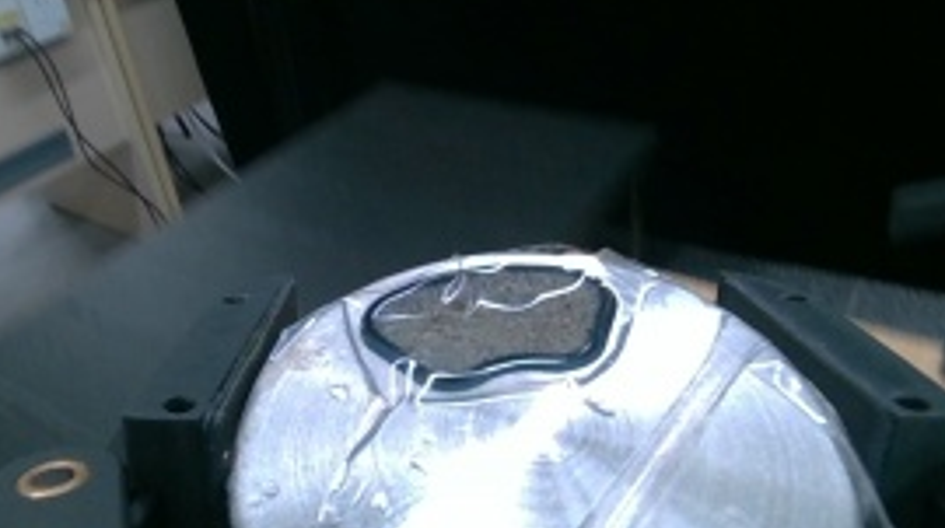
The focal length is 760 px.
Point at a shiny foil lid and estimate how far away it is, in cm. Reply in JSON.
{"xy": [530, 477], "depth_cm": 7.2}
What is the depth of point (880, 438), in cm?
7.5
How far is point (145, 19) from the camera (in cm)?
158.6
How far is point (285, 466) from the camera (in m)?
0.074
